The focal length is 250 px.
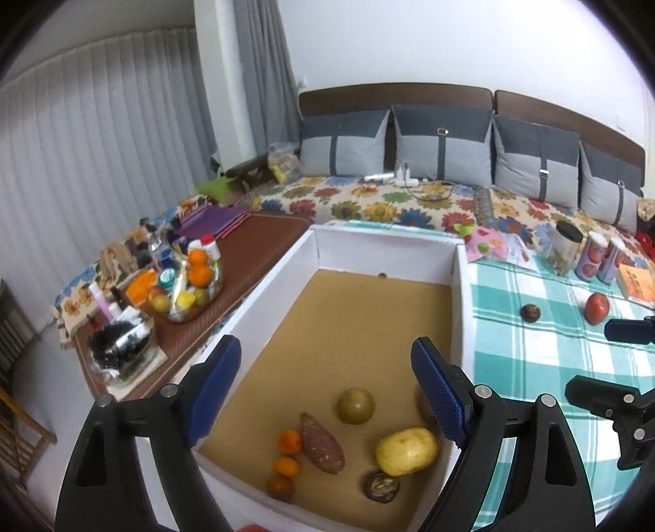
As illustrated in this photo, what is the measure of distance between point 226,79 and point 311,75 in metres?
0.591

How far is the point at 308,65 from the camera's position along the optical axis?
1.356 meters

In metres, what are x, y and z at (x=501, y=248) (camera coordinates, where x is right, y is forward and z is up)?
(0.410, 0.481, 0.051)

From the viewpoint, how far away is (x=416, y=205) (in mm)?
970

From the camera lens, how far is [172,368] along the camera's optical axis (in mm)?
489

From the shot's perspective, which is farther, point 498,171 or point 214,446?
point 498,171

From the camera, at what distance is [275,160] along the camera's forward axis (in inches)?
54.22

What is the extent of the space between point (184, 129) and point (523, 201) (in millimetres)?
3186

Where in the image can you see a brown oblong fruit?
(421,402)

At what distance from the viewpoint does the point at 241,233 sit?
966 millimetres

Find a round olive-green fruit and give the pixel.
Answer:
(355, 406)

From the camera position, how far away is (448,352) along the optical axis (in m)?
0.349

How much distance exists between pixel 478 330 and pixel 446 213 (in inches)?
25.78

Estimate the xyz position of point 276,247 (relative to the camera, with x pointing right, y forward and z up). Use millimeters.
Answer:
(-161, 839, 79)

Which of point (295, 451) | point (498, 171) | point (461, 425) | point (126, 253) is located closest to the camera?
point (461, 425)

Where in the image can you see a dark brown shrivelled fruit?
[381,485]

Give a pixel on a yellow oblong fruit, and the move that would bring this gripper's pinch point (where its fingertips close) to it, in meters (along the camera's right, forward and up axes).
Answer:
(406, 450), offset (0.082, 0.067, -0.146)

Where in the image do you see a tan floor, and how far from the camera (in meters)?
(423,307), 0.435 meters

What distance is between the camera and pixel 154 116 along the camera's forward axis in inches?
74.15

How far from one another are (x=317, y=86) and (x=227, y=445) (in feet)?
6.307

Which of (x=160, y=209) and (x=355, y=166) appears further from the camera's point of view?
(x=160, y=209)

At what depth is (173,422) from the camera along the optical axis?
55 millimetres

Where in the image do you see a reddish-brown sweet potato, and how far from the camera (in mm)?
(321,449), 230 mm
